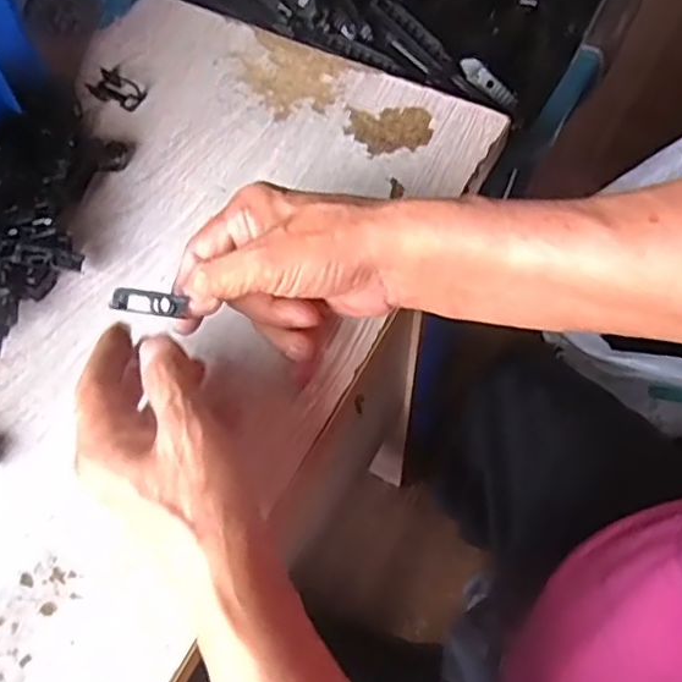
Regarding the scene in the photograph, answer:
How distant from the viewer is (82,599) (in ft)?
1.17

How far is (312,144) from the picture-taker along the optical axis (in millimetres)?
495

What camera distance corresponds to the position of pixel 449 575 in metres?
1.16

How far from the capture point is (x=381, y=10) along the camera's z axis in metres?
0.54

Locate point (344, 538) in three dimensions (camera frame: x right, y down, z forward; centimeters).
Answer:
(0.5, 32.1, 112.2)

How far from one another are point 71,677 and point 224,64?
426 mm

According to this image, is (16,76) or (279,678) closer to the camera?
(279,678)

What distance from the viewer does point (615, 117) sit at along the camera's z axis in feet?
5.30

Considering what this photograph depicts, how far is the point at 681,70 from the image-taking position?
1.57 metres

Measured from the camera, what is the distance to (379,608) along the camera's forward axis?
108.0cm

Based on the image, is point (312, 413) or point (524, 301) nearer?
point (524, 301)

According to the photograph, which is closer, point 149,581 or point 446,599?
point 149,581

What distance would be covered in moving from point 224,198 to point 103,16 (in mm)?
219

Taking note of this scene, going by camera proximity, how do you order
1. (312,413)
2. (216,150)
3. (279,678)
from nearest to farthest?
(279,678)
(312,413)
(216,150)

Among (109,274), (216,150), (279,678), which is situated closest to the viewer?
(279,678)

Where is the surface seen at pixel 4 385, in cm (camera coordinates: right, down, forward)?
(-20.2, 2.7, 41.5)

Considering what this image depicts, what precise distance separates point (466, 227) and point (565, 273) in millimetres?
52

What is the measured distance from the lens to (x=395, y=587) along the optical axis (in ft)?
3.65

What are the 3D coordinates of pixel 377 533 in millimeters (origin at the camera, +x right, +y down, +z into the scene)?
(60, 320, 1149)

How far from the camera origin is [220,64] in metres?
0.54

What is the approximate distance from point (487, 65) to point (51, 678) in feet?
1.65

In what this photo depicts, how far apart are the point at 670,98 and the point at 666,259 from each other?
4.801 ft

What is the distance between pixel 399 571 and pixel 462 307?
0.86m
